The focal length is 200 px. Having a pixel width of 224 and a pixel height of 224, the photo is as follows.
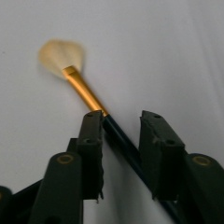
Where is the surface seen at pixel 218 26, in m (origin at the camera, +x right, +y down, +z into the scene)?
(0.067, -0.055, 0.132)

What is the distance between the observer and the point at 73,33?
125 mm

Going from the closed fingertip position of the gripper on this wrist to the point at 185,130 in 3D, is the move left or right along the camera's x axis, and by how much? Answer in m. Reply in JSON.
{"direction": "right", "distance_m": 0.037}

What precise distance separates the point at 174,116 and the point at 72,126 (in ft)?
0.187

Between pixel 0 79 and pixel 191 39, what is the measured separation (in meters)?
0.118

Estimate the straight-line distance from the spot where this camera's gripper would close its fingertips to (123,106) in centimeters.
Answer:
1.0

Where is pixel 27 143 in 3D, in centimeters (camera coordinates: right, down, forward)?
(-4.6, 1.7, 10.7)

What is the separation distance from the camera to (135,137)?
0.111 metres

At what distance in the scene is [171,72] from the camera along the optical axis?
0.402 feet

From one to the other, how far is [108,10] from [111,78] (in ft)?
0.155

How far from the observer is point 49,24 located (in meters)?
0.125

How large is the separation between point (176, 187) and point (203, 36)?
100mm

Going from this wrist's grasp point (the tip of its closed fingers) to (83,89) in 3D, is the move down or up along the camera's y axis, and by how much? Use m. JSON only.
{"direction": "up", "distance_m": 0.019}

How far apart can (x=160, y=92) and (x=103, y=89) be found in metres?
0.033

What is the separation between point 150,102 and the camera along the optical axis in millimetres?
117

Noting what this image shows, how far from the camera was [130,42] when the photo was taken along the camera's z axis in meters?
0.125

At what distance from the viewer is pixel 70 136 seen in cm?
10.9

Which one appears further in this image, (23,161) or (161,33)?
(161,33)

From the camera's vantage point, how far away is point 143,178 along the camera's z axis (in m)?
0.104

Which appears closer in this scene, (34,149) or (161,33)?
(34,149)

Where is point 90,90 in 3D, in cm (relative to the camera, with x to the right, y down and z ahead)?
(-1.2, -1.2, 11.5)

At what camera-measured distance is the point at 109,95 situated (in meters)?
0.116

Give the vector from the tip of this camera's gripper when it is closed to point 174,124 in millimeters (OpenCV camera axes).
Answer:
(31, 0, 2)

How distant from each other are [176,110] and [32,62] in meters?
0.088
